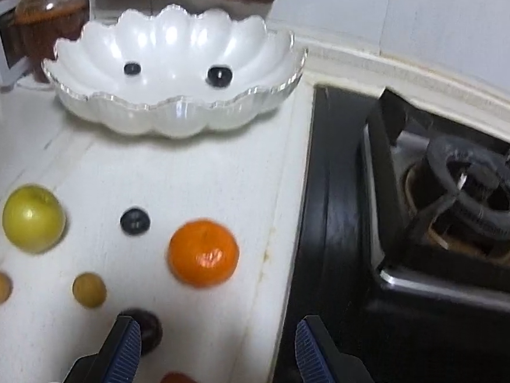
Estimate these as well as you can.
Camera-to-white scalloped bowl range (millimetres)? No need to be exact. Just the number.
398
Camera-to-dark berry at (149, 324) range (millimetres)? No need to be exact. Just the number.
194
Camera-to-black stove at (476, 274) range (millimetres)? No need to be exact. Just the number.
200
